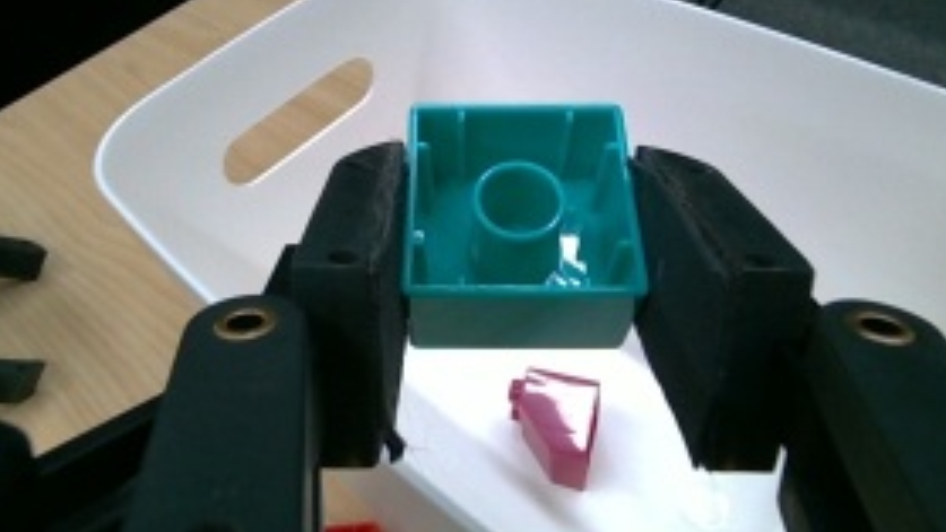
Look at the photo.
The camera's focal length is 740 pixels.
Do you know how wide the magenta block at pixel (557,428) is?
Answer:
About 1.2 in
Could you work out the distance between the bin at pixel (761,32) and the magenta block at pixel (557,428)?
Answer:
About 6.3 in
